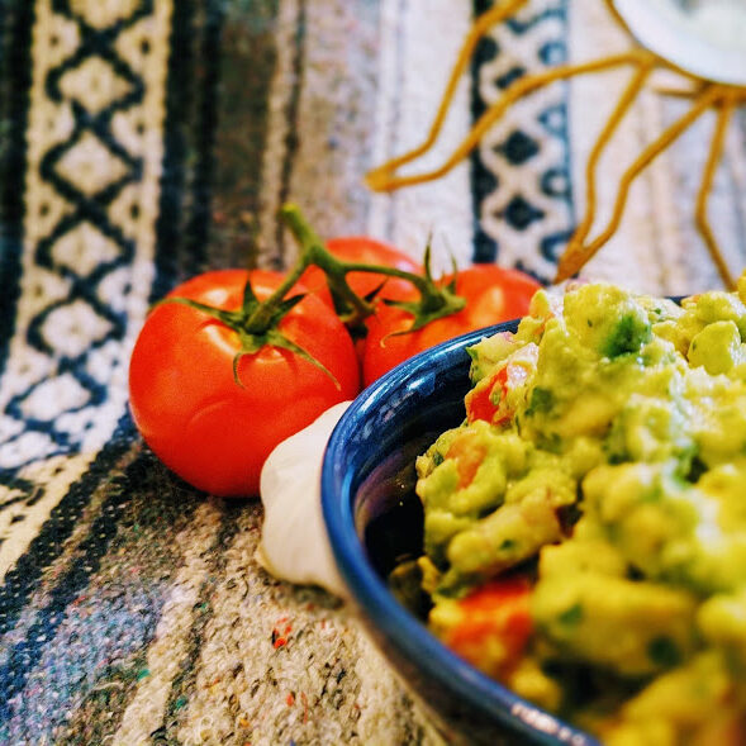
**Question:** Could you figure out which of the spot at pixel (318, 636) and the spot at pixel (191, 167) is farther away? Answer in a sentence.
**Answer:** Of the spot at pixel (318, 636) and the spot at pixel (191, 167), the camera is farther from the spot at pixel (191, 167).

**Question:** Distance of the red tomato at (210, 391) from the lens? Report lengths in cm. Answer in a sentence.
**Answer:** From where the picture was taken, the red tomato at (210, 391) is about 33.9 cm away.

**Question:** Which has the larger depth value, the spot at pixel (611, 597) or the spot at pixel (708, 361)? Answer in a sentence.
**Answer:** In this photo, of the spot at pixel (611, 597) and the spot at pixel (708, 361), the more distant one is the spot at pixel (708, 361).

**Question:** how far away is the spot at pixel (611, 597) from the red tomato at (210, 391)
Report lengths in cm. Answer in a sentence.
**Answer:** The spot at pixel (611, 597) lies at a distance from the red tomato at (210, 391) of about 15.1 cm.

